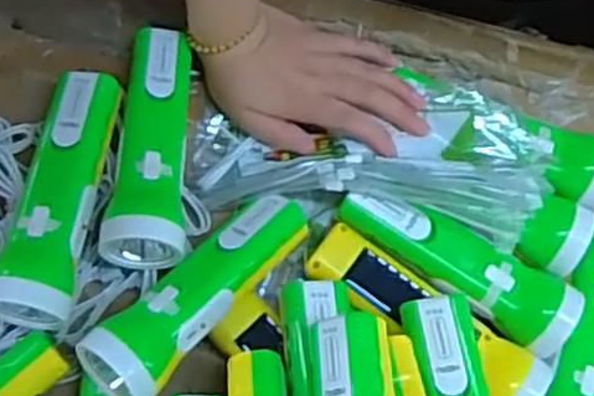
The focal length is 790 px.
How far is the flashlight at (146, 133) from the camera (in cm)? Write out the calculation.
Edges: (147, 27), (143, 269)
True size ≈ 16.3 cm
Size in pixels = √((147 − 143)² + (269 − 27)²) = 242 px
Depth = focal length × true size ÷ size in pixels = 790 × 16.3 ÷ 242 = 53.2 cm
